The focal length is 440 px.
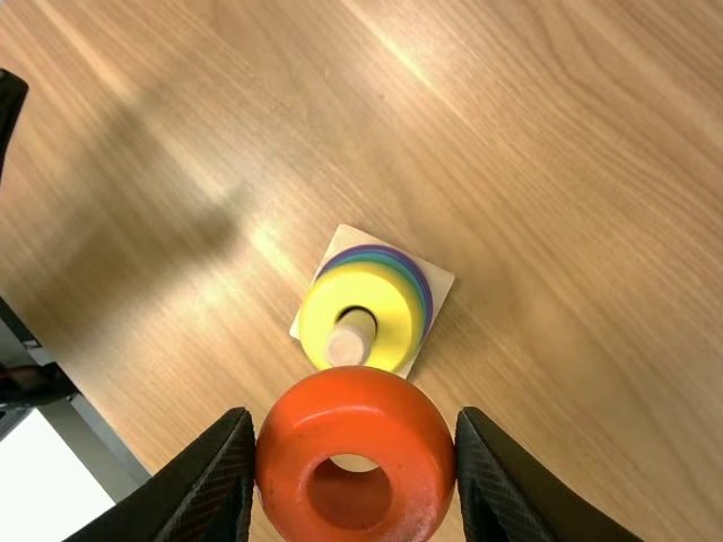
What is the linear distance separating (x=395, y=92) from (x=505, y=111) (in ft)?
0.253

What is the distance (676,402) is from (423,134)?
25.1 centimetres

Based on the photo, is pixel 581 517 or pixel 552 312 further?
pixel 552 312

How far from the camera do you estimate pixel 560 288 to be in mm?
299

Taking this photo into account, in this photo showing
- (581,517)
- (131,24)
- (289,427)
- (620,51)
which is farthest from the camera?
(131,24)

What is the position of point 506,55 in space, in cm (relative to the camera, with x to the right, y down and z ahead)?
(10.6, -15.1, 30.2)

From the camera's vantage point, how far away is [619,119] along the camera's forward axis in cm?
29.5

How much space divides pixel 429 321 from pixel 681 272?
0.578ft

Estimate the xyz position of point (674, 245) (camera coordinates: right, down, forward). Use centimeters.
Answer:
(21.6, -1.9, 29.2)

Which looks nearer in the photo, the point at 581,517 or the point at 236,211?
the point at 581,517

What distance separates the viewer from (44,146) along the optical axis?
0.332 m

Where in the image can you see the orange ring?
(356, 398)

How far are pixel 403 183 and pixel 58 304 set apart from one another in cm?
27.5

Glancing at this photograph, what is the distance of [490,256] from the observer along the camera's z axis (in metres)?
0.303

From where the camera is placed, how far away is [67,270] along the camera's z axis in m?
0.329

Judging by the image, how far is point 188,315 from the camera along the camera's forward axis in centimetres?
32.1

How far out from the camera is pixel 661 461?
0.293 meters

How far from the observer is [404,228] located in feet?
1.011
